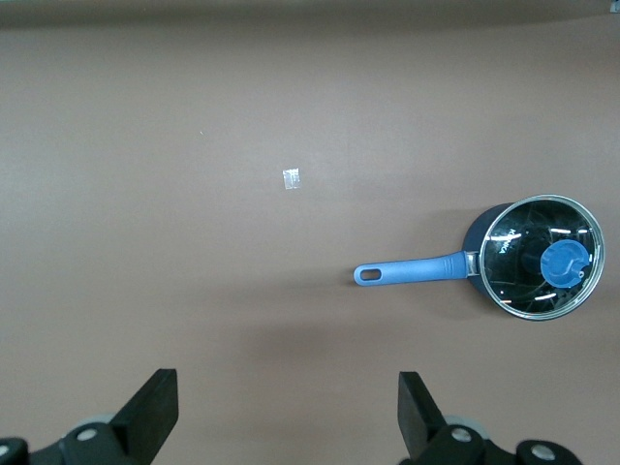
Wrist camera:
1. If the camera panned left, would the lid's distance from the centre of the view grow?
yes
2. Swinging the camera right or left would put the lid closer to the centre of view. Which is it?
right
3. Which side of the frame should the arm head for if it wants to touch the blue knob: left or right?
right
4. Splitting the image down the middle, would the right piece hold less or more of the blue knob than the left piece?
more
